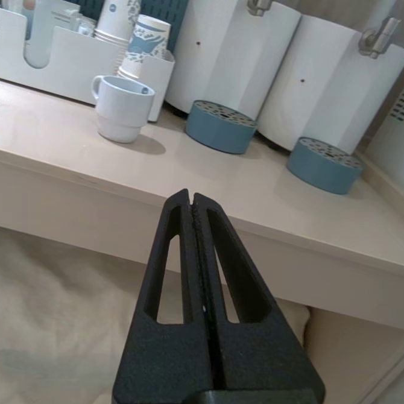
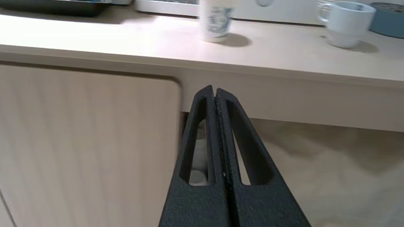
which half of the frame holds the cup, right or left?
Right
